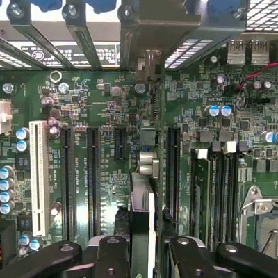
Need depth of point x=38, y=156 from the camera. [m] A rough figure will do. About 0.20 m.
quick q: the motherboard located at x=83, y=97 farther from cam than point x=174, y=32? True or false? True.
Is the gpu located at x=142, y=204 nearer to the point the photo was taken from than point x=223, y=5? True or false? False.
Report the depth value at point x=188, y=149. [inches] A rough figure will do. About 9 in.
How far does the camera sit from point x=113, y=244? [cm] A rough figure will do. About 11 cm.
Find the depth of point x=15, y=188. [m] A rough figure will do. About 0.21 m.
